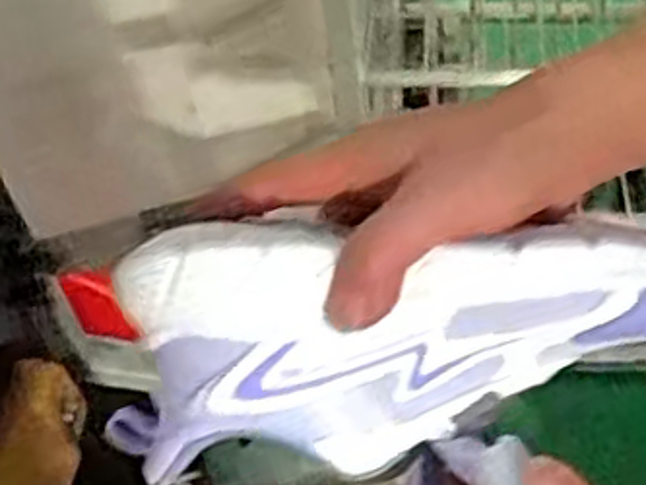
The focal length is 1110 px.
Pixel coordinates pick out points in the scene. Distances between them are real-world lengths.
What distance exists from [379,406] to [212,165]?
914 mm

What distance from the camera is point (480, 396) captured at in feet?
1.504

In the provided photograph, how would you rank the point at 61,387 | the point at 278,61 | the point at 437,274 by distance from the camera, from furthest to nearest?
the point at 278,61 → the point at 61,387 → the point at 437,274

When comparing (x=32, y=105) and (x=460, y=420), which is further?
(x=32, y=105)

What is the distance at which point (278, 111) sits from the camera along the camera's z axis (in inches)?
48.03

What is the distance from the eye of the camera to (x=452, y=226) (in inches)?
16.78

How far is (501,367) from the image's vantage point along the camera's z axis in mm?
451

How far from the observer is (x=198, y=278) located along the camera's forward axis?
0.441m

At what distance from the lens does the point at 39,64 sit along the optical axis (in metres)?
1.195

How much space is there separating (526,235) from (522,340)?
44mm

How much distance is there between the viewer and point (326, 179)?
0.469 meters

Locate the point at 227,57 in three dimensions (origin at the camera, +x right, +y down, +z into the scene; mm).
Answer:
(-96, -188, 1133)

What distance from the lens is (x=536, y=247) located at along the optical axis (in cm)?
42.7

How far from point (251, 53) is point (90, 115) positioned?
22.3cm

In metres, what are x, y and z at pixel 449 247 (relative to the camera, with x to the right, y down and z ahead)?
(0.049, 0.002, 0.427)

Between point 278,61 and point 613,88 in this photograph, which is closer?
point 613,88

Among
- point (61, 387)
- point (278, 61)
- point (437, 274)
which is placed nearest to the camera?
point (437, 274)

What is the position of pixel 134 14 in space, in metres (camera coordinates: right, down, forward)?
(-0.174, -0.212, 1.044)

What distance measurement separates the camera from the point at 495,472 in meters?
0.423

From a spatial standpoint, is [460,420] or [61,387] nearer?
[460,420]

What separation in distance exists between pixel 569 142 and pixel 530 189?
0.080 ft

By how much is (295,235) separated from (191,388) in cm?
7.6

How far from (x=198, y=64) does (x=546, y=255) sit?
0.756 meters
